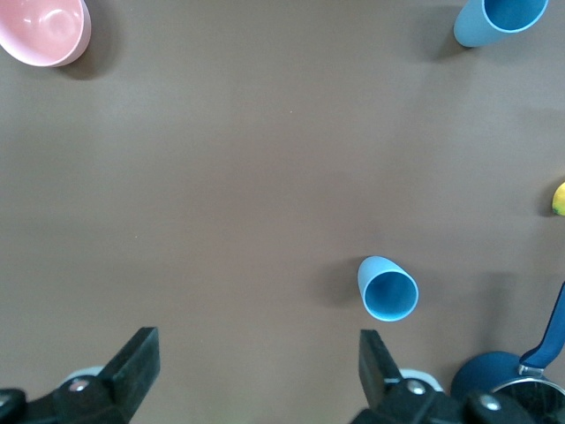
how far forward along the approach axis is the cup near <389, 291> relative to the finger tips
About 0.376 metres
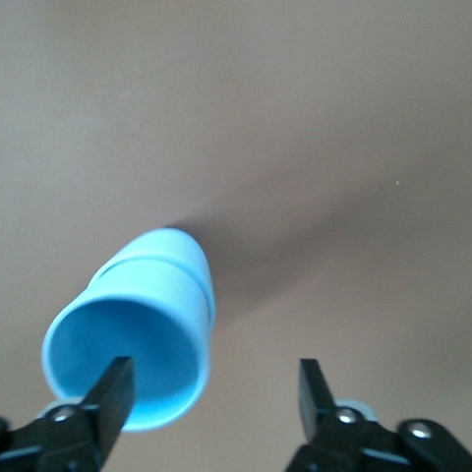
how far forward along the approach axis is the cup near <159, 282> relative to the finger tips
About 0.040 metres
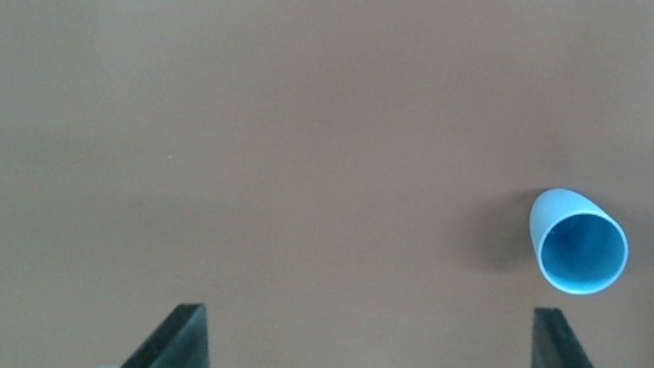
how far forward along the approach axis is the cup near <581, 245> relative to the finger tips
About 0.375 metres
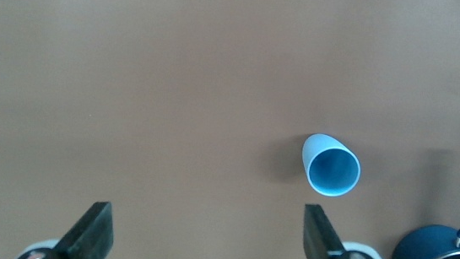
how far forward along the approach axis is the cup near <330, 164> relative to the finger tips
About 0.387 metres
